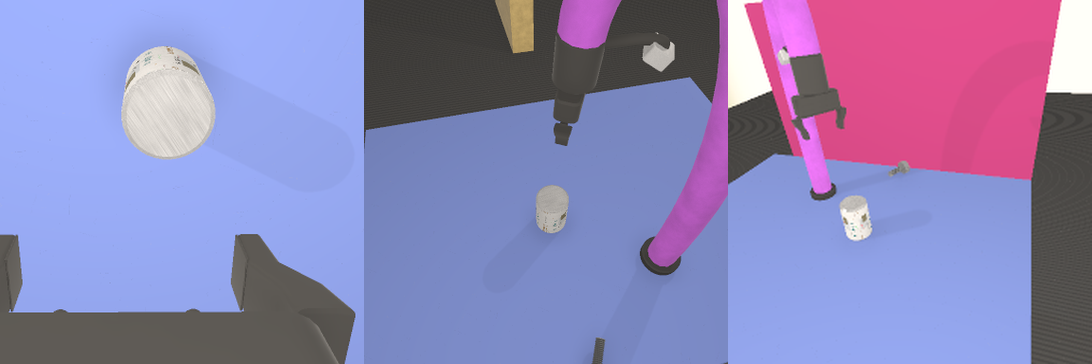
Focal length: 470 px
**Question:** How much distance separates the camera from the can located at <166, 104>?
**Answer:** Depth: 36.2cm.

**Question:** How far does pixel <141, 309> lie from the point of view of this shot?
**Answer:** Looks like 58.6cm.

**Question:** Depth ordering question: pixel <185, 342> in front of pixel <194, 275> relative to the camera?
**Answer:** yes

